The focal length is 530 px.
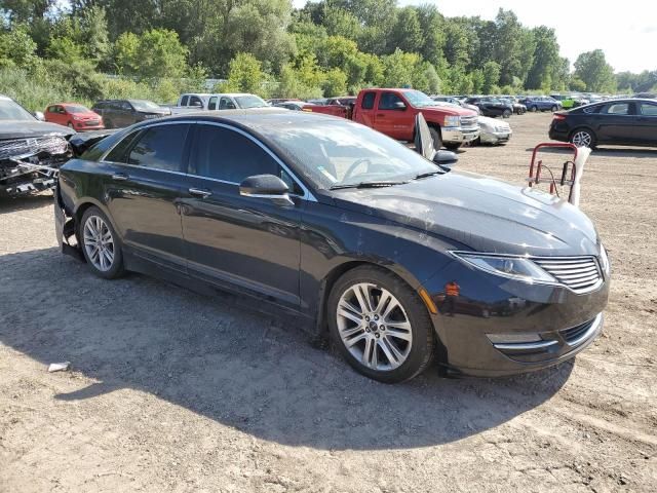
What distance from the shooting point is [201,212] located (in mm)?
4117

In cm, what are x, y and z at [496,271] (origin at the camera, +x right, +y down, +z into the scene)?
(92, 14, 292)

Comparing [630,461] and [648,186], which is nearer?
[630,461]

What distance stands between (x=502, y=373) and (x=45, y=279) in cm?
435

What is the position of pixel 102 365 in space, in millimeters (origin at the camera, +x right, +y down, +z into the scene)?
(-1523, 798, 3588)

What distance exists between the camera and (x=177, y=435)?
9.33 ft

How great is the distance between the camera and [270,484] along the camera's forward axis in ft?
8.19

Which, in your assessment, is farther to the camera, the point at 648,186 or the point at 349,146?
the point at 648,186

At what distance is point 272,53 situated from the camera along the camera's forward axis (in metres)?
52.4

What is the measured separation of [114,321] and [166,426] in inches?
63.4

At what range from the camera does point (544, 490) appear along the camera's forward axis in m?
2.43

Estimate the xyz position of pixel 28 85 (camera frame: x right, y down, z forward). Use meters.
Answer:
(-16.60, -8.88, 29.48)

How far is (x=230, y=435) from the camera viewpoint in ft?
9.33

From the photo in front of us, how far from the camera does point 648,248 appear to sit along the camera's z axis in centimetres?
614

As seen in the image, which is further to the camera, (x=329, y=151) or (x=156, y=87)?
(x=156, y=87)

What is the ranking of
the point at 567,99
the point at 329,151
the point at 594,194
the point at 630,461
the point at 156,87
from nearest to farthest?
the point at 630,461 → the point at 329,151 → the point at 594,194 → the point at 156,87 → the point at 567,99

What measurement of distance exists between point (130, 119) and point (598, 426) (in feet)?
73.8

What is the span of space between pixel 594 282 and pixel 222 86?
38781 millimetres

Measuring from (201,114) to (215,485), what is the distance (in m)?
3.00

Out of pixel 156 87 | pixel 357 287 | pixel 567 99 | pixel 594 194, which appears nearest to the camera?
pixel 357 287

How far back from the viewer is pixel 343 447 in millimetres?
2754

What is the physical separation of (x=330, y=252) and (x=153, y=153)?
220cm

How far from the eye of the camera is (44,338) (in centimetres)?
399
